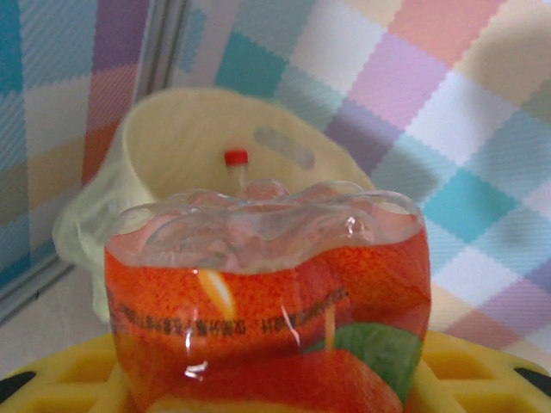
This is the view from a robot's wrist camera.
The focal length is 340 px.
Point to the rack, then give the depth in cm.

I can't find the rack in this picture.

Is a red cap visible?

Yes.

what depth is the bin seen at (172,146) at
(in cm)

Somewhere near 38.9 centimetres.

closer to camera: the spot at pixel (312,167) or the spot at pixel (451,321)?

It's the spot at pixel (312,167).

